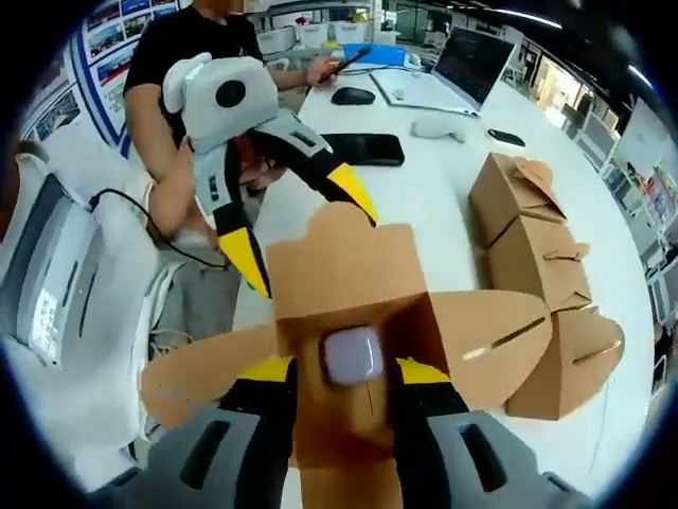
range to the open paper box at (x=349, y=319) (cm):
15.1
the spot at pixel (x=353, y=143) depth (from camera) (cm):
32.4
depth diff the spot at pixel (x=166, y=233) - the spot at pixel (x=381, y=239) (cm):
15.8
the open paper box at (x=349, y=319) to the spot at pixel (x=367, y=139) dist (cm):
29.7
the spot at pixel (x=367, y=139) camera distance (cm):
32.8
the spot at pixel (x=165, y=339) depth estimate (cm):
23.4
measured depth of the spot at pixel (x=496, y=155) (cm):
20.8
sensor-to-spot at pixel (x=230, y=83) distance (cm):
10.4
